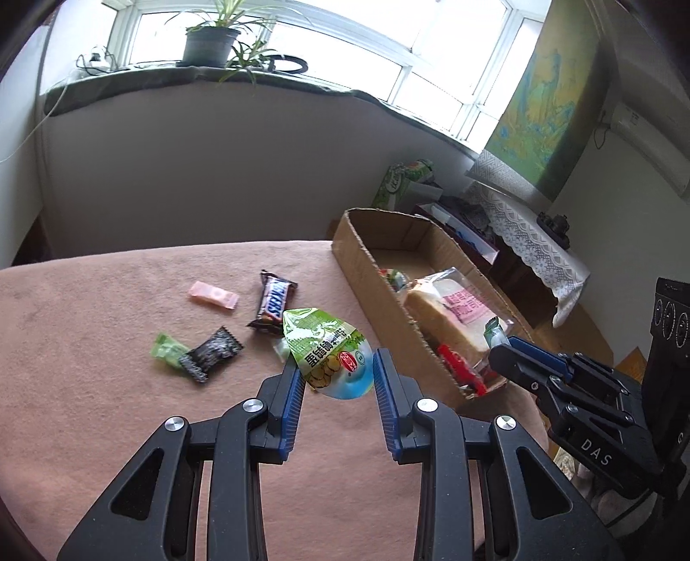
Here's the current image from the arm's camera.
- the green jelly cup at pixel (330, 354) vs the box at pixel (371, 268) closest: green jelly cup
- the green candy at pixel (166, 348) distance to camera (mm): 177
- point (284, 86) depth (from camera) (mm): 500
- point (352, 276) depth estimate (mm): 304
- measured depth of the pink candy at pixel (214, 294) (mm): 234
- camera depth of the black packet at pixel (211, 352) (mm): 190
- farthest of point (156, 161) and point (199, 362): point (156, 161)
